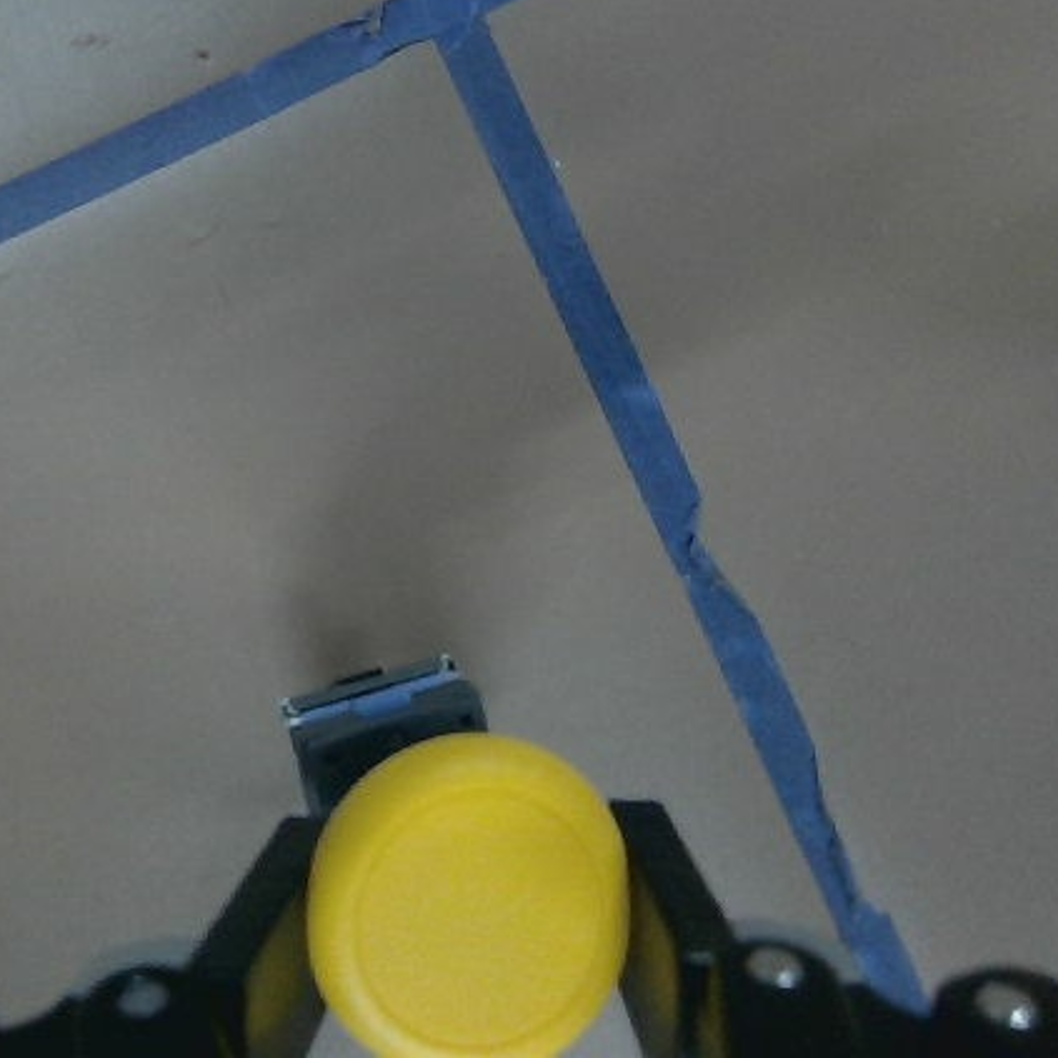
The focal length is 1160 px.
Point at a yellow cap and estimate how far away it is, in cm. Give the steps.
Position in the image: (466, 884)
Edge pixels: (308, 895), (626, 895)
Apparent span = 626 - 308 = 318 px
Actual span ~ 3.8 cm
Distance = focal length * actual span / apparent span = 1160 * 3.8 / 318 = 13.9 cm
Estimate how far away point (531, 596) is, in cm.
21.9
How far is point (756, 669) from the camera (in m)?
0.217
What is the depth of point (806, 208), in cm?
21.4
